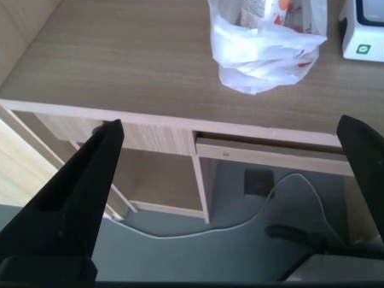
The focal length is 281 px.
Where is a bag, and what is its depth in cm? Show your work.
Position in the image: (266, 39)
Edge pixels: (211, 37), (326, 37)
Apparent size = 326 − 211 = 115 px
Physical size ≈ 15.8 cm
Distance from the camera = focal length × physical size / apparent size = 281 × 15.8 / 115 = 38.6 cm
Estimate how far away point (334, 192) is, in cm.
104.2
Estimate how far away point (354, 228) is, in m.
0.93
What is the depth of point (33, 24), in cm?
50.6
